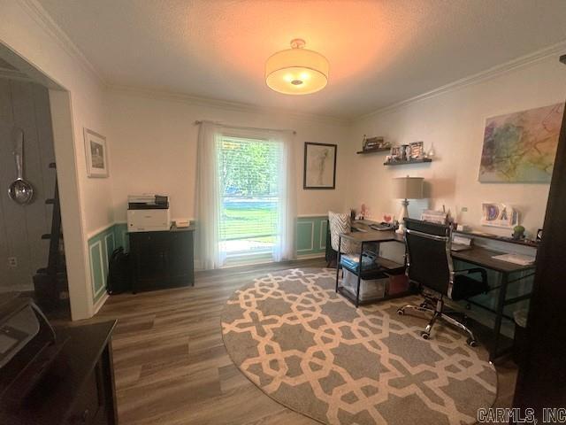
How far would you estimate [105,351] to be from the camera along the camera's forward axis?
1044 mm

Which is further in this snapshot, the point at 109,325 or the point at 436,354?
the point at 436,354

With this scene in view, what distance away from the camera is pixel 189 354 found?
6.25 ft

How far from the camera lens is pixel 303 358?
1.87 metres

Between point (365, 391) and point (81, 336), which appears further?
point (365, 391)

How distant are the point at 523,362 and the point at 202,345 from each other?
2035mm

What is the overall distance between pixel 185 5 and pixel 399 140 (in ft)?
9.75

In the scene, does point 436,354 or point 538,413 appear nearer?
point 538,413

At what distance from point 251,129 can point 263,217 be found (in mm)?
1399

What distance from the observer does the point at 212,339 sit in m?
2.09

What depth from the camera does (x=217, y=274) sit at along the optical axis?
11.6 feet

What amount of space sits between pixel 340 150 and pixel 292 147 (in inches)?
39.2

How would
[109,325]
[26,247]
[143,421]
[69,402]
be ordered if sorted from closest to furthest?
[69,402]
[109,325]
[143,421]
[26,247]

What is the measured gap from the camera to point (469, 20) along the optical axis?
1.68 m

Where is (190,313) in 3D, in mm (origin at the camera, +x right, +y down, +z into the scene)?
(-965, 1058, 2486)

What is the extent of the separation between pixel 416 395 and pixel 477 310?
1464 millimetres

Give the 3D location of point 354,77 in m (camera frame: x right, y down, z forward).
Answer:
(0.78, -1.48, 2.61)

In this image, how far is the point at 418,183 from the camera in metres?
2.92

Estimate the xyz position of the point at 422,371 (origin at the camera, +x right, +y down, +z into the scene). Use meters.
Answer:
(1.02, 1.17, 1.75)

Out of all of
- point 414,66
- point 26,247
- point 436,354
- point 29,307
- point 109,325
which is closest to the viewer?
point 29,307

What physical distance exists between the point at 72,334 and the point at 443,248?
2445 millimetres

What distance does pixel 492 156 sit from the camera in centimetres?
237

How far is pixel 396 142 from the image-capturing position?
346 cm
